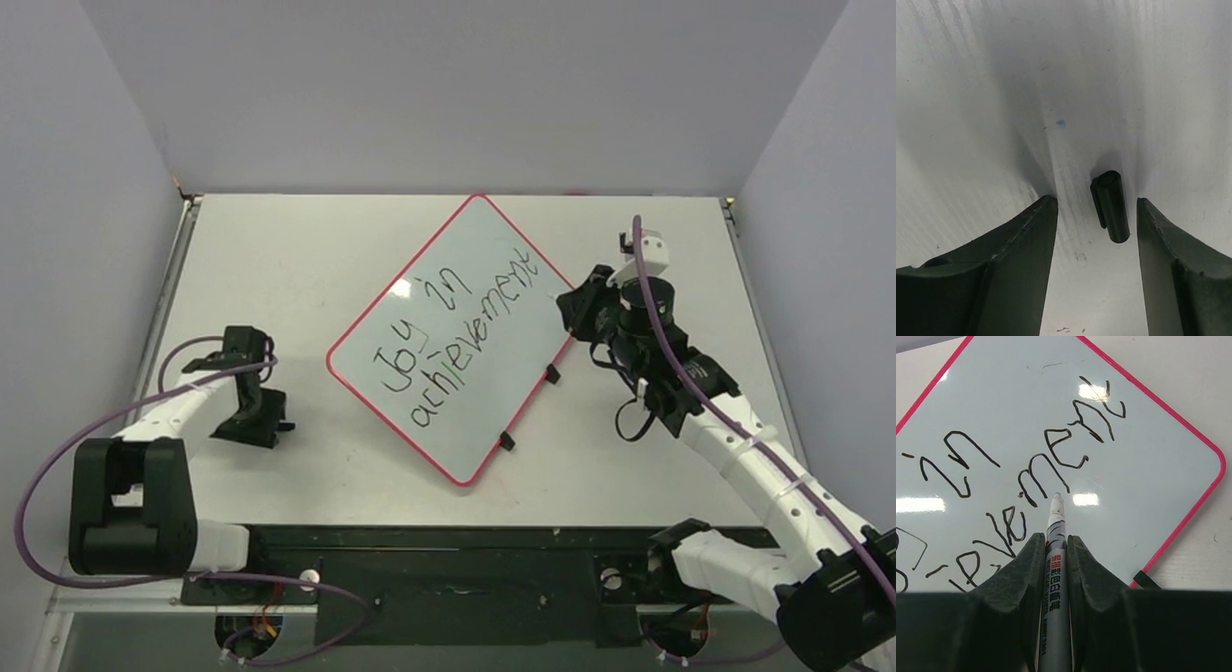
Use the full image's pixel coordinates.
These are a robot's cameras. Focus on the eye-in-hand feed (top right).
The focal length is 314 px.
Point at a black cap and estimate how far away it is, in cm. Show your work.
Position in the image: (1111, 206)
Opposite edges: (1096, 209), (1125, 205)
Size in pixels = √((1125 - 1096)² + (209 - 205)²) = 29 px
Actual size ≈ 1.4 cm
Distance from the camera = focal length · actual size / size in pixels = 314 · 1.4 / 29 = 15.2 cm
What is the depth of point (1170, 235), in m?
0.094
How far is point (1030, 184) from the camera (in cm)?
14.3
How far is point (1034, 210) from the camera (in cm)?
11.9
